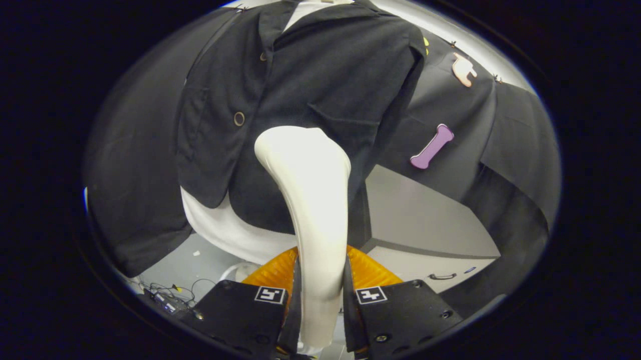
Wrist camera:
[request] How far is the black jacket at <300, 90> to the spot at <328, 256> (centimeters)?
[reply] ~19 cm
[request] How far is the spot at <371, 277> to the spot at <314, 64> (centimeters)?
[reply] ~24 cm
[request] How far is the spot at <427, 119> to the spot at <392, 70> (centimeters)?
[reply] ~56 cm
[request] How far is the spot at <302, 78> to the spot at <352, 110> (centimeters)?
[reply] ~8 cm
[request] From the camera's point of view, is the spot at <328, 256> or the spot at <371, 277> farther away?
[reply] the spot at <328, 256>
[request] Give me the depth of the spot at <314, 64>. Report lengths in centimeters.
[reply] ~14 cm
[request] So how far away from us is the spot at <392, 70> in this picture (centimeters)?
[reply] ~15 cm
